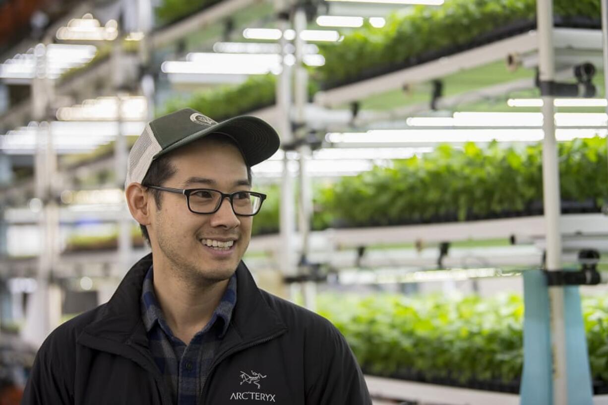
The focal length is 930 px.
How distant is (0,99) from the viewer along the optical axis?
43.0ft

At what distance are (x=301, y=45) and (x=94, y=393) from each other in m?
3.74

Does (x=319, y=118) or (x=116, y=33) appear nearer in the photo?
(x=319, y=118)

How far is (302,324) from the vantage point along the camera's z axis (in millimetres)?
2031

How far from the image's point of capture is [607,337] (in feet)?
11.7

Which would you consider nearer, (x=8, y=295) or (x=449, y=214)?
(x=449, y=214)

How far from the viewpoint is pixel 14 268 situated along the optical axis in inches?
432

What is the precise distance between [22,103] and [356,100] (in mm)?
7440

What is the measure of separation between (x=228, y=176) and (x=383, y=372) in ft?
8.57

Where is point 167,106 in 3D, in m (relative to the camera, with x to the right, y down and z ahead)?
(-1.09, -0.76, 7.48)

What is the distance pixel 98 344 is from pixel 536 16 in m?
2.31

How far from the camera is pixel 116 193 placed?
10.4 m

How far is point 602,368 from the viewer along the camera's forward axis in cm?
348

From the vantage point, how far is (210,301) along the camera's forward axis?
6.79ft

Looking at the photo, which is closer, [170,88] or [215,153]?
[215,153]

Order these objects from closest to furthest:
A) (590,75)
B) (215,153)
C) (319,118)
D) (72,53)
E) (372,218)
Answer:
(215,153), (590,75), (372,218), (319,118), (72,53)

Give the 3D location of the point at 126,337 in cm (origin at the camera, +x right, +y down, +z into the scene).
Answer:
(-37, 28, 197)

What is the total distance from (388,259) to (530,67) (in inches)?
57.4

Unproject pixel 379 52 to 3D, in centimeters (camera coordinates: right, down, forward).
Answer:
(38, -76, 476)

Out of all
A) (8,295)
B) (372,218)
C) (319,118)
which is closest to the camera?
(372,218)

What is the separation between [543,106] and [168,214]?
6.25 feet

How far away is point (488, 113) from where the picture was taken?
4953 millimetres

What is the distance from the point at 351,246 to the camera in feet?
16.8
